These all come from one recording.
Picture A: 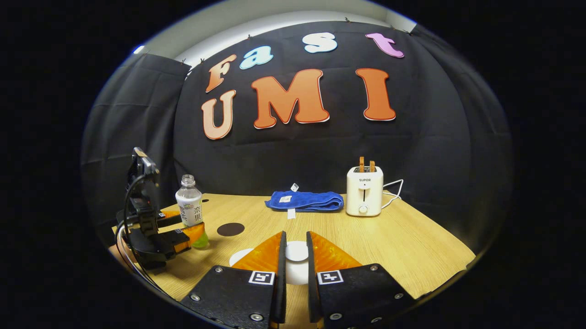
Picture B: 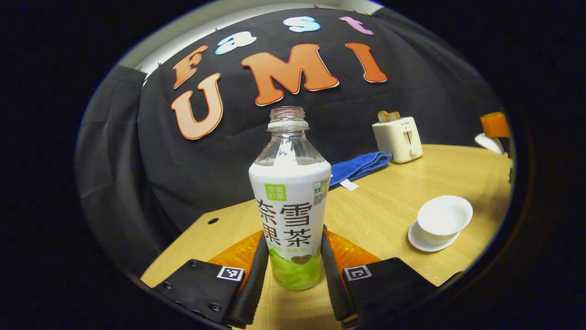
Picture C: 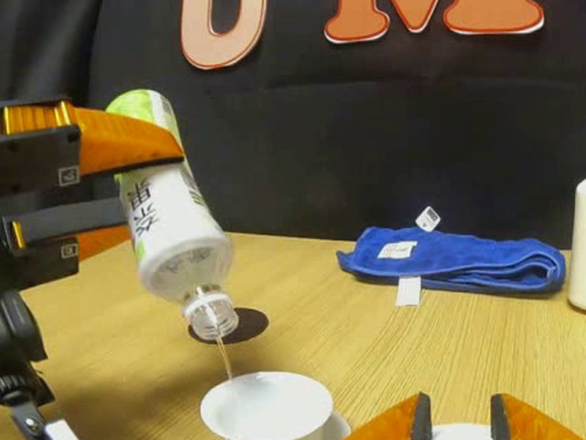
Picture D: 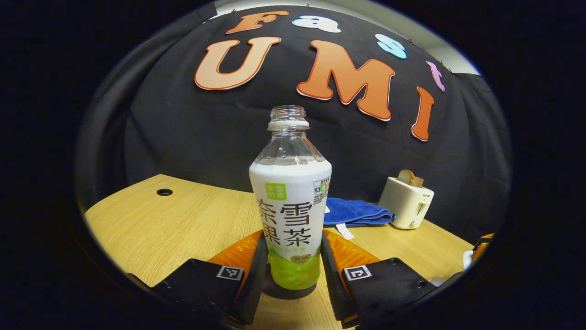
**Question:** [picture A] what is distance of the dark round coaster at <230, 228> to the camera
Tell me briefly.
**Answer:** About 41.2 cm.

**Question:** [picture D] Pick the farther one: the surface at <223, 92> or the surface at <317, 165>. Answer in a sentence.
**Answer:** That would be the surface at <223, 92>.

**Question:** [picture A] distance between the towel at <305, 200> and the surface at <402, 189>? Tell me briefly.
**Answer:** Looks like 45.2 cm.

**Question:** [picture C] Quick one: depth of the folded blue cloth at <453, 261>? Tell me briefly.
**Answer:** About 54.5 cm from the camera.

